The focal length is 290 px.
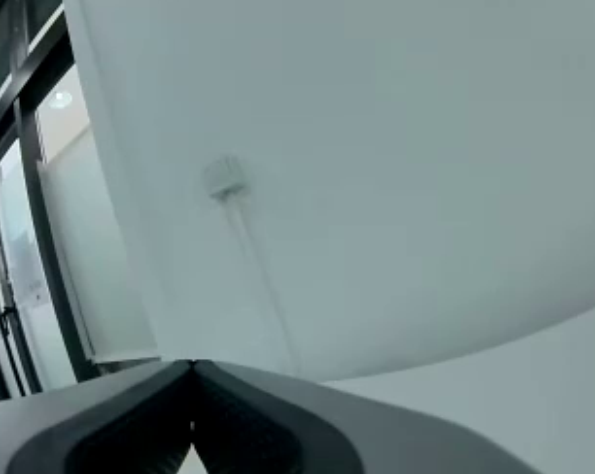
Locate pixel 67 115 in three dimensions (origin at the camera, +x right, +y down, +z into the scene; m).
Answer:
(-1.302, -0.733, 1.265)

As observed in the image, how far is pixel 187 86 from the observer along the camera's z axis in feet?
2.275

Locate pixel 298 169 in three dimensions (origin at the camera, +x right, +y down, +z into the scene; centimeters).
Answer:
(0.5, -14.7, 65.3)

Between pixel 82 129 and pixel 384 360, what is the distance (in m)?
1.687

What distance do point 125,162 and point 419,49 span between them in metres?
0.817

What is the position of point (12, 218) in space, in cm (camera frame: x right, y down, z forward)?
(-196.2, -10.9, 140.7)

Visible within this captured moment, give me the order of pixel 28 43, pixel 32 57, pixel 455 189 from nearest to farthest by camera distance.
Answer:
pixel 455 189 → pixel 32 57 → pixel 28 43

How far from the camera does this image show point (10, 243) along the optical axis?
4.673ft

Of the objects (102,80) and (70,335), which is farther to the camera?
(70,335)

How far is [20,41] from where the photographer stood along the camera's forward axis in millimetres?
1411

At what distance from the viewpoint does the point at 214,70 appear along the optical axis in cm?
67.2

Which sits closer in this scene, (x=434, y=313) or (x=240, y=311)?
(x=434, y=313)

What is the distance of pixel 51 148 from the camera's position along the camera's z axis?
1.314 m

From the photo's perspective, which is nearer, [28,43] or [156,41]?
[156,41]

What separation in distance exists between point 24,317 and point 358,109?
230.8 centimetres

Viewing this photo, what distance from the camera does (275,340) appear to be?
2.262 feet

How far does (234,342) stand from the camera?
2.335 feet

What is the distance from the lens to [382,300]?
2.072ft

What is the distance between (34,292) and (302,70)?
1.983m

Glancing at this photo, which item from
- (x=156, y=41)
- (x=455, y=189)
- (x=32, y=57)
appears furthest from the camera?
(x=32, y=57)

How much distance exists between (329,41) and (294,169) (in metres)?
0.306

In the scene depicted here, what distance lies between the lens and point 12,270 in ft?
4.698

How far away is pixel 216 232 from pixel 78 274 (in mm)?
1141
